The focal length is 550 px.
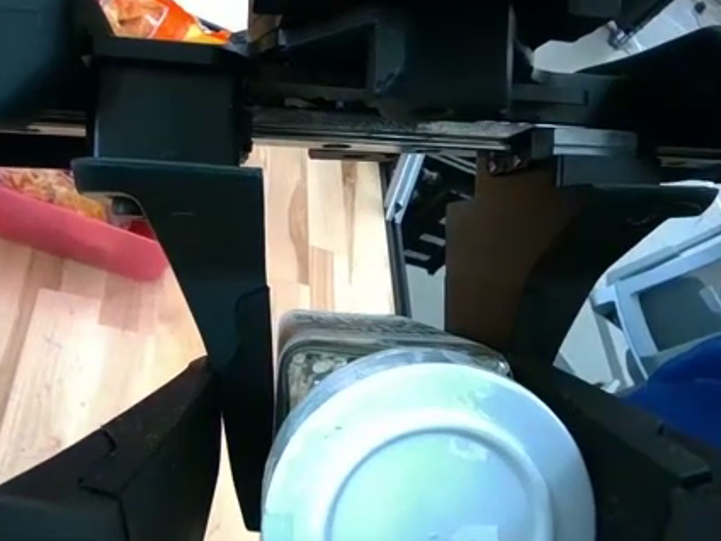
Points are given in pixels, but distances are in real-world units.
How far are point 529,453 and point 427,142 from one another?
71mm

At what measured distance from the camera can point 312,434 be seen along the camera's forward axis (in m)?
0.07

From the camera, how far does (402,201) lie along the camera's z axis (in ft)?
2.06

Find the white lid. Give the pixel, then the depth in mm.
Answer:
(424,475), 69 mm

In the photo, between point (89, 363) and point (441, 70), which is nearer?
point (441, 70)

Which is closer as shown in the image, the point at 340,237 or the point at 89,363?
the point at 89,363

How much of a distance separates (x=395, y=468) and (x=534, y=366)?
42 millimetres

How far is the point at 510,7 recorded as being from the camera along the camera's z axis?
88 millimetres

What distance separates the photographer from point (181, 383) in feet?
0.29

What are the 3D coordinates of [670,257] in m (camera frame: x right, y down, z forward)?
(0.789, -0.032, 1.478)

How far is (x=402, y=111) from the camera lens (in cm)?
8.9

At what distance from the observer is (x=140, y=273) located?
0.41 metres

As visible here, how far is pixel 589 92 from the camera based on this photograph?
0.11 metres

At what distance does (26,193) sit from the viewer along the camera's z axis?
0.34m

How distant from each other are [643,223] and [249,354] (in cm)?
7.7

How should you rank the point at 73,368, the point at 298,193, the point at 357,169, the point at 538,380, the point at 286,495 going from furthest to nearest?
the point at 357,169
the point at 298,193
the point at 73,368
the point at 538,380
the point at 286,495

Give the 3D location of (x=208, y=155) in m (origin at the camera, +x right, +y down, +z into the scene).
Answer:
(-0.025, -0.019, 0.088)

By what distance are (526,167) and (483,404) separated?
0.207ft
